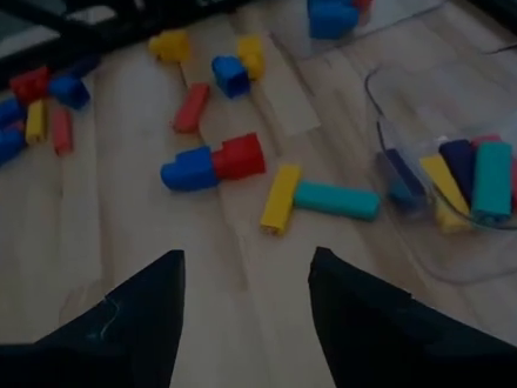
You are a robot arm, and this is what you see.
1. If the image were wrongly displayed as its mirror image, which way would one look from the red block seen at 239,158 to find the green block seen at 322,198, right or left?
left
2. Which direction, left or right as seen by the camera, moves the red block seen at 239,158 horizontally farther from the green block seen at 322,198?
left
